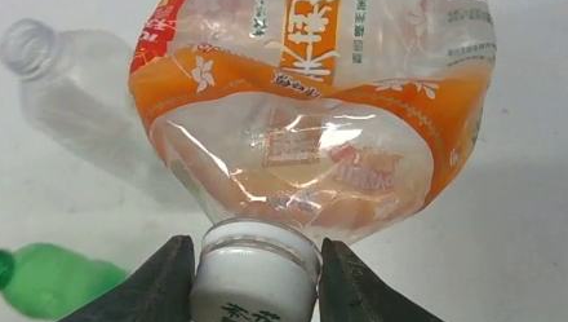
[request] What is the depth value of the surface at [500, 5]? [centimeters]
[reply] 51.7 cm
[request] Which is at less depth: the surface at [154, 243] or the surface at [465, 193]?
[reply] The surface at [465, 193]
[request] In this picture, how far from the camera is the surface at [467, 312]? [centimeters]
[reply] 43.4 cm
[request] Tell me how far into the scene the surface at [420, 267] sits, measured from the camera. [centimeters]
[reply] 45.7 cm
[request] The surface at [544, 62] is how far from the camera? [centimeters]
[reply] 48.6 cm
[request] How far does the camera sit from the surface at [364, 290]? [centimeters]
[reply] 10.3 cm
